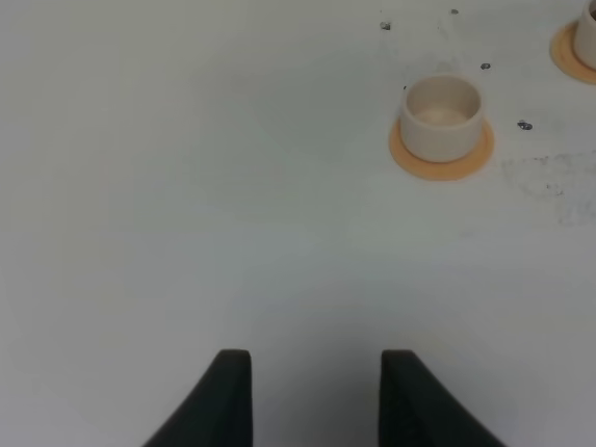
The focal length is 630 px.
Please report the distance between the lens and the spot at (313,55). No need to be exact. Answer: ~52 centimetres.
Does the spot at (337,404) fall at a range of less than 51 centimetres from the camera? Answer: Yes.
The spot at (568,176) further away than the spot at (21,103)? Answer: No.
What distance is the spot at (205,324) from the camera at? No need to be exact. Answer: ~38 centimetres.
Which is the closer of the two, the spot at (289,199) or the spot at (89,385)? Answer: The spot at (89,385).
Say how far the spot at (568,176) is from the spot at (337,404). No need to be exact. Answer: ~22 centimetres.
